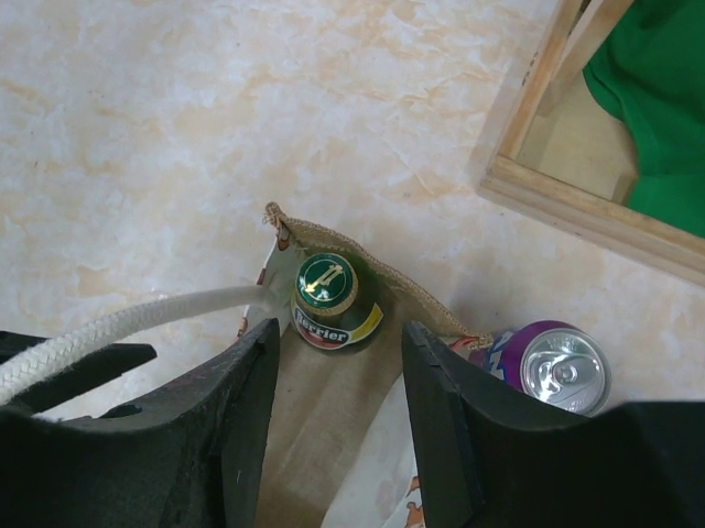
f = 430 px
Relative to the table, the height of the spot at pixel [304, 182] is 0.0 cm.
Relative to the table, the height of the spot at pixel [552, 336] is 11.2 cm.
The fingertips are 22.6 cm off the table.
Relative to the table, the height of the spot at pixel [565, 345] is 11.3 cm.
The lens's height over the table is 37.5 cm.
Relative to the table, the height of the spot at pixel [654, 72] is 5.0 cm.
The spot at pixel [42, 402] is 13.5 cm above the table.
